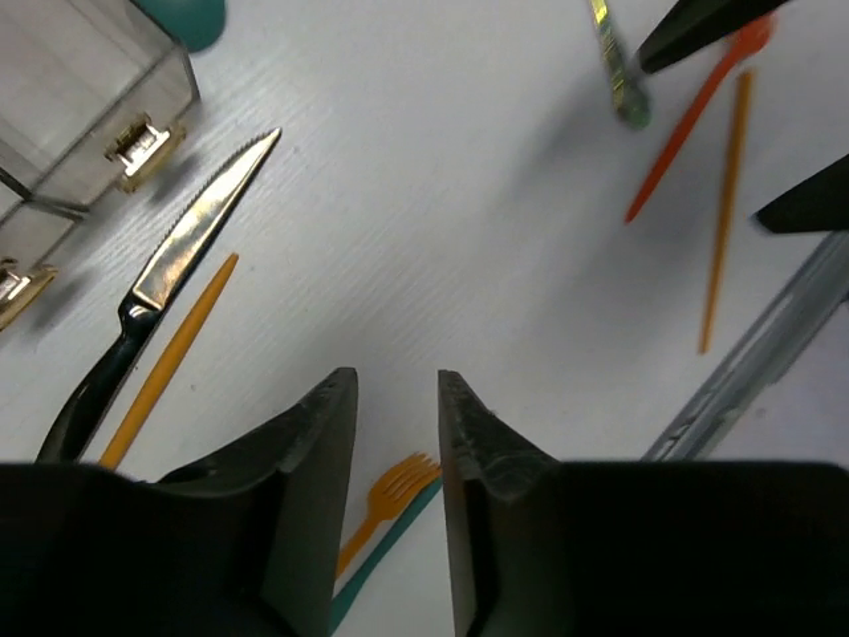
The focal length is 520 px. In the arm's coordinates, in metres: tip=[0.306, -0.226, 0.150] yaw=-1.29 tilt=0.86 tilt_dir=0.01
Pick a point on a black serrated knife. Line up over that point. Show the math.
Black serrated knife: at (178, 255)
Where the gripper would land: (331, 337)
Gap right in the picture ≈ -0.075 m
Gap up in the picture ≈ 0.043 m
Picture right, in the arm's axes = (cos(yaw), sin(yaw)) = (cos(-1.29), sin(-1.29)) = (0.277, -0.961)
Picture up, in the arm's axes = (-sin(yaw), cos(yaw)) = (0.961, 0.277)
Move = gap right × picture right + gap up × picture up = -0.075 × (0.277, -0.961) + 0.043 × (0.961, 0.277) = (0.021, 0.084) m
New position = tip + move = (0.306, -0.226) + (0.021, 0.084) = (0.327, -0.142) m
Distance to move = √(0.021² + 0.084²) = 0.087 m
Lined up before the move (within 0.02 m)? 0.087 ≥ 0.02, so no
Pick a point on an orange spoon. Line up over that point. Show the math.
Orange spoon: at (752, 40)
Where the gripper would land: (331, 337)
Gap right in the picture ≈ 0.267 m
Gap up in the picture ≈ 0.184 m
Picture right, in the arm's axes = (cos(yaw), sin(yaw)) = (cos(-1.29), sin(-1.29)) = (0.277, -0.961)
Picture up, in the arm's axes = (-sin(yaw), cos(yaw)) = (0.961, 0.277)
Move = gap right × picture right + gap up × picture up = 0.267 × (0.277, -0.961) + 0.184 × (0.961, 0.277) = (0.251, -0.206) m
New position = tip + move = (0.306, -0.226) + (0.251, -0.206) = (0.557, -0.432) m
Distance to move = √(0.251² + (-0.206)²) = 0.325 m
Lined up before the move (within 0.02 m)? 0.325 ≥ 0.02, so no
